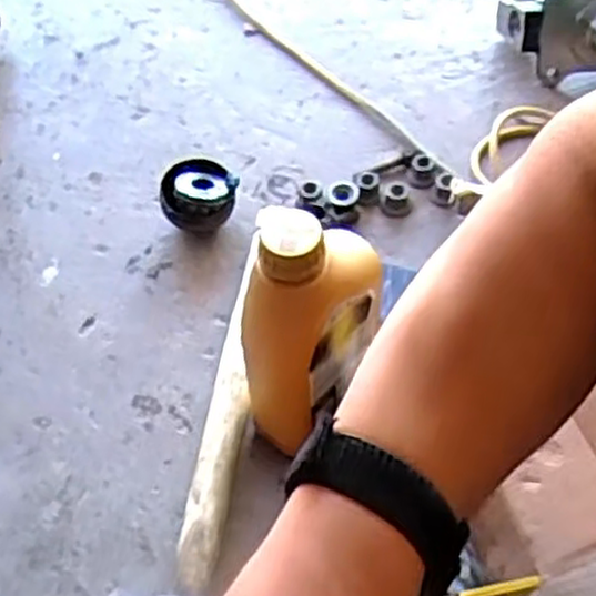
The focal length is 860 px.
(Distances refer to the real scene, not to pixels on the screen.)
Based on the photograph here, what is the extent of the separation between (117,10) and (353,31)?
28.1 centimetres

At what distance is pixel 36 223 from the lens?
84.0 centimetres

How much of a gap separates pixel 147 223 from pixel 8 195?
0.154 meters

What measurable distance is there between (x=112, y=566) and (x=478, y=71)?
62.9cm

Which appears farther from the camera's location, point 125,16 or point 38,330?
point 125,16

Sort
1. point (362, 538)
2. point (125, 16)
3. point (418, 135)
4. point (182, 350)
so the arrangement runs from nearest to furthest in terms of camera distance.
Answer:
point (362, 538) → point (182, 350) → point (418, 135) → point (125, 16)

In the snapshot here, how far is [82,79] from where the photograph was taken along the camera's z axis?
95.1cm

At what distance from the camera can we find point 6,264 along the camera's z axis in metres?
0.812

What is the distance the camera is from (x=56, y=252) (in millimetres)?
815

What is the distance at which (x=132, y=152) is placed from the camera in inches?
34.82

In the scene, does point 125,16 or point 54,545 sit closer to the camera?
point 54,545

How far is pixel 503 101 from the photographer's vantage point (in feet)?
2.980

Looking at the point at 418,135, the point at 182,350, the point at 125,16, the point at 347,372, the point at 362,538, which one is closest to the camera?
the point at 362,538

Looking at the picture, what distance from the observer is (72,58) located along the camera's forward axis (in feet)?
3.178

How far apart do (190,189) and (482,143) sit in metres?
0.297

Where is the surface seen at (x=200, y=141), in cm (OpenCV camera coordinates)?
(-10.2, -16.3, 89.2)

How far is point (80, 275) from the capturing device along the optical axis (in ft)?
2.617

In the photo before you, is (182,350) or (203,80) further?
(203,80)

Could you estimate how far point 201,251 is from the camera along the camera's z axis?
2.625 feet

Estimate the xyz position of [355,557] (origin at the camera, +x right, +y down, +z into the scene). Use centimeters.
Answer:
(2.0, 9.0, 29.8)

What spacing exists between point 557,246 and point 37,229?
625 mm

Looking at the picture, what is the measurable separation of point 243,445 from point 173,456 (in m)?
0.061

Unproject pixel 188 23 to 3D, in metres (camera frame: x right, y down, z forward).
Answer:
(-0.129, -0.320, 1.004)
